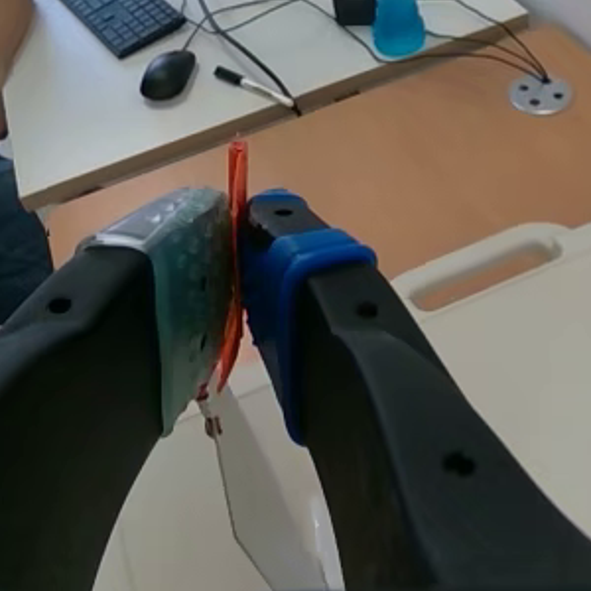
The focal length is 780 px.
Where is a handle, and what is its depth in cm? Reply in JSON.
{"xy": [542, 235], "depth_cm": 50.7}
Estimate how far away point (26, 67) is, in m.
1.118
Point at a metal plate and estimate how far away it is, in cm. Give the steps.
Location: (538, 97)
Opposite edges: (511, 96), (572, 96)
Size in the image = 572 - 511 = 61 px
Real size ≈ 7.1 cm
Distance from the camera = focal length × real size / size in the image = 780 × 7.1 / 61 = 90.8 cm
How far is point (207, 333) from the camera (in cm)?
12.2
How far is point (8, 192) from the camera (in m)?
1.204
